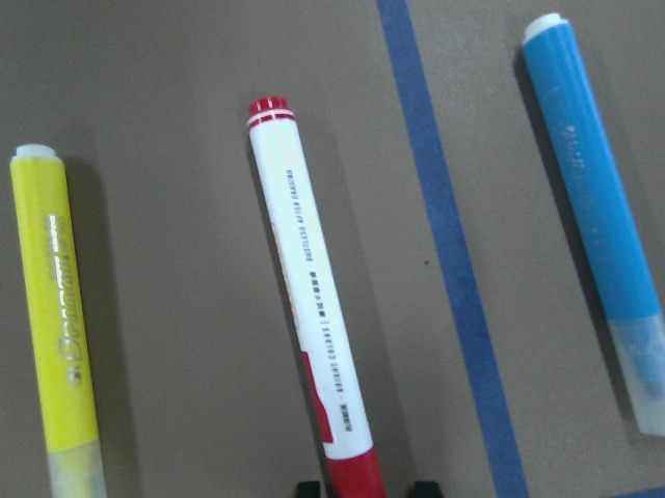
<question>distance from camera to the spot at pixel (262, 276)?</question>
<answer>6.4 inches</answer>
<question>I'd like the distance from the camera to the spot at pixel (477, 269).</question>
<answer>6.2 inches</answer>
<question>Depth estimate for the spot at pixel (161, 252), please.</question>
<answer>6.5 inches</answer>
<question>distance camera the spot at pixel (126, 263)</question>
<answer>6.5 inches</answer>
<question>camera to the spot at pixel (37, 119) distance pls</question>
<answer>6.7 inches</answer>
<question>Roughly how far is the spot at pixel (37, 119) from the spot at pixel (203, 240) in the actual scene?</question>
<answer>2.9 inches</answer>
